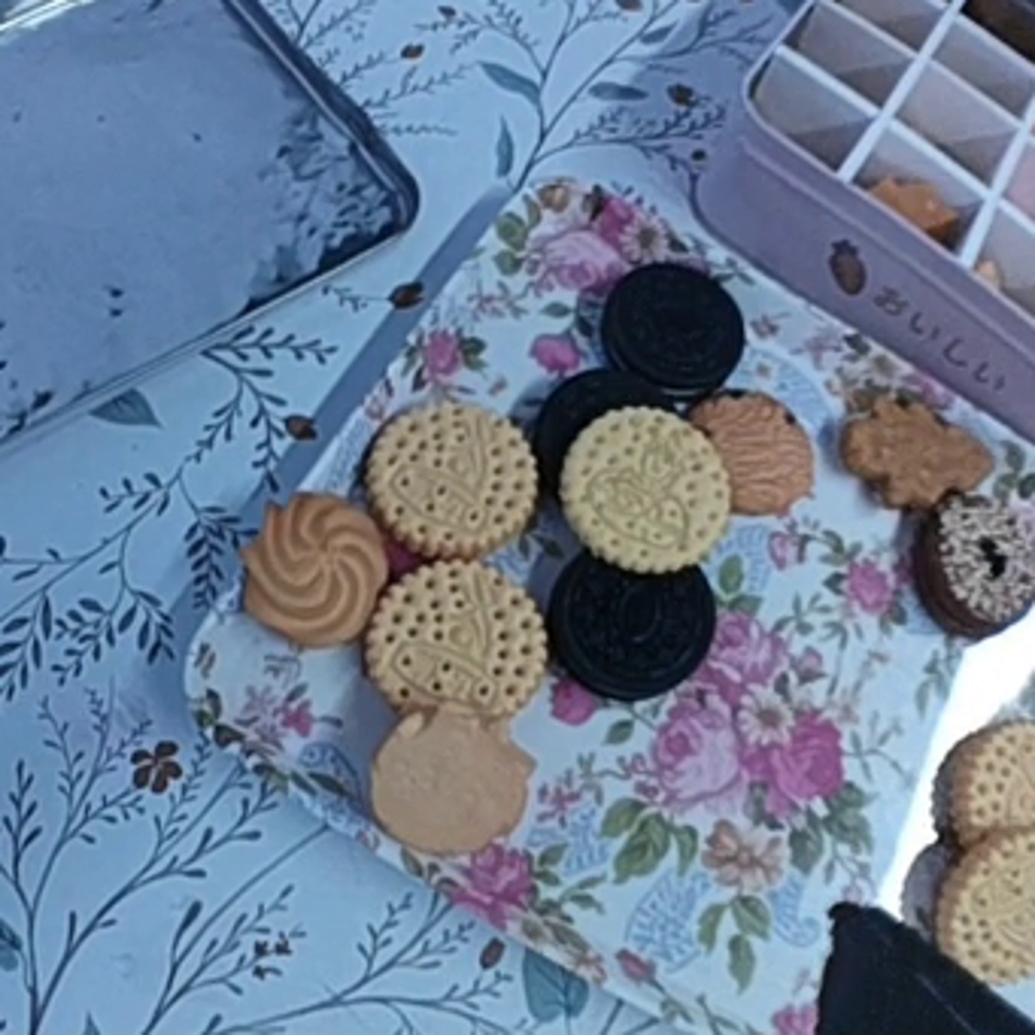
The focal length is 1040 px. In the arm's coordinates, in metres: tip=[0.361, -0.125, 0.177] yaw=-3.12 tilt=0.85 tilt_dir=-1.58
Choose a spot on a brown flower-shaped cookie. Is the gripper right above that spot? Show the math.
Brown flower-shaped cookie: at (921, 459)
Where the gripper would land: (360, 916)
Gap right in the picture ≈ 0.175 m
Gap up in the picture ≈ 0.124 m
Picture right, in the arm's axes = (cos(yaw), sin(yaw)) = (cos(-3.12), sin(-3.12)) = (-1.000, -0.022)
Picture up, in the arm's axes = (-sin(yaw), cos(yaw)) = (0.022, -1.000)
Move = gap right · picture right + gap up · picture up = 0.175 · (-1.000, -0.022) + 0.124 · (0.022, -1.000) = (-0.172, -0.128) m
New position = tip + move = (0.361, -0.125) + (-0.172, -0.128) = (0.189, -0.253) m
Length of the move = √((-0.172)² + (-0.128)²) = 0.214 m
Lined up (within 0.02 m)? 0.214 ≥ 0.02, so no
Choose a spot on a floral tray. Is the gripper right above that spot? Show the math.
Floral tray: at (699, 824)
Where the gripper would land: (360, 916)
Gap right in the picture ≈ 0.092 m
Gap up in the picture ≈ 0.021 m
Picture right, in the arm's axes = (cos(yaw), sin(yaw)) = (cos(-3.12), sin(-3.12)) = (-1.000, -0.022)
Picture up, in the arm's axes = (-sin(yaw), cos(yaw)) = (0.022, -1.000)
Move = gap right · picture right + gap up · picture up = 0.092 · (-1.000, -0.022) + 0.021 · (0.022, -1.000) = (-0.092, -0.023) m
New position = tip + move = (0.361, -0.125) + (-0.092, -0.023) = (0.269, -0.148) m
Length of the move = √((-0.092)² + (-0.023)²) = 0.095 m
Lined up (within 0.02 m)? 0.095 ≥ 0.02, so no
